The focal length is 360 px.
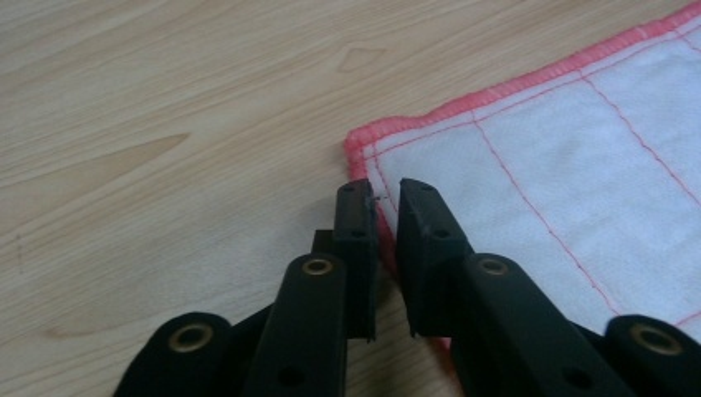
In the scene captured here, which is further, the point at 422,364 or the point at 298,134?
the point at 298,134

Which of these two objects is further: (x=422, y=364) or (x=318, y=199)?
(x=318, y=199)

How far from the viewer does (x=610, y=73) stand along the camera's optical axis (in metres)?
0.136

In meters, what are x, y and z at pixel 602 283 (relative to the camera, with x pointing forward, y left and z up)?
(0.104, -0.074, -0.025)

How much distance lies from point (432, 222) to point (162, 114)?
0.381 ft

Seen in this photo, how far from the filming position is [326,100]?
0.138m

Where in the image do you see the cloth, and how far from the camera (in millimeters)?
[581, 166], 120 millimeters

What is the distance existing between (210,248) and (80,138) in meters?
0.074

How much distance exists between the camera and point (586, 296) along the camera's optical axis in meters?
0.103

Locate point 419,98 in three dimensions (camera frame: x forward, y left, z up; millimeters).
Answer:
(136, -26, 38)

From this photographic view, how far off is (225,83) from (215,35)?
0.029 m

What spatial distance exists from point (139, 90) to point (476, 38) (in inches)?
5.52

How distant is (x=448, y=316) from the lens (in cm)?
7.6

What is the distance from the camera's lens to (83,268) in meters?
0.114

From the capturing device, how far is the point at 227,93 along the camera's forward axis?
0.468 feet

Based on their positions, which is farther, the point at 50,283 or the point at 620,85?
the point at 620,85

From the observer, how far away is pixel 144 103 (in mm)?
143

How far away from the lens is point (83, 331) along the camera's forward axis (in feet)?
0.347
